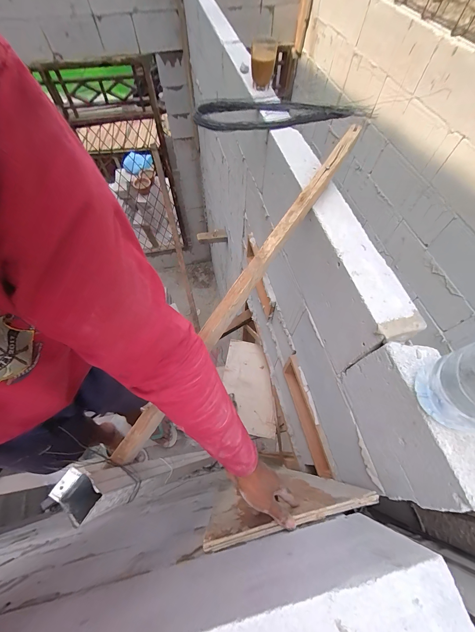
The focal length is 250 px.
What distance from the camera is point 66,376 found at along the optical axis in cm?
30.1

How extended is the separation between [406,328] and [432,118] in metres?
1.284

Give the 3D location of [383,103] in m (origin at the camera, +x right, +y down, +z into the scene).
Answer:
(0.766, -1.120, 1.332)

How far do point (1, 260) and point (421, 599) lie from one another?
0.443m

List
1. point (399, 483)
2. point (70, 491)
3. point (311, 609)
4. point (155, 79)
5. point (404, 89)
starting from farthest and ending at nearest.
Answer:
point (155, 79) → point (404, 89) → point (399, 483) → point (70, 491) → point (311, 609)

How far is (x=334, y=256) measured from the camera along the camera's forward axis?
459 millimetres

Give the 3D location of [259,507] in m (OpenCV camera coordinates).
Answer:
(0.035, 0.305, 0.402)

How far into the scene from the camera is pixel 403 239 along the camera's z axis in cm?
146.3

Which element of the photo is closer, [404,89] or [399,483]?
[399,483]

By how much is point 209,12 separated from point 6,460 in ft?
5.565

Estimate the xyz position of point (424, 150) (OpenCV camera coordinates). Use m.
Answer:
(0.879, -0.776, 1.187)

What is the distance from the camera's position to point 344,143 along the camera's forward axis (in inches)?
20.14

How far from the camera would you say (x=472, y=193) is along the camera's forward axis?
104.0 centimetres

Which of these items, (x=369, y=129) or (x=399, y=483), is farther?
(x=369, y=129)

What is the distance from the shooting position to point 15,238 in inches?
5.63

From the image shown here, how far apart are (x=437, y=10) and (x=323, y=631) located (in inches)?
81.74

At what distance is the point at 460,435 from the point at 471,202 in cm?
119.4

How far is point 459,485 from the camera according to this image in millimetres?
295

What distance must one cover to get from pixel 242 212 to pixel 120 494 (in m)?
1.063

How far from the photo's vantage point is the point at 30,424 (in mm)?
329

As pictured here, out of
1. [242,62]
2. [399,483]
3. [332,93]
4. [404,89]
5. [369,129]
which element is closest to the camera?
[399,483]

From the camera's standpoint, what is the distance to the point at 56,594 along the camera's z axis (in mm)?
390

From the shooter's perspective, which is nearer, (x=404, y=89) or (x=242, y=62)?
(x=242, y=62)
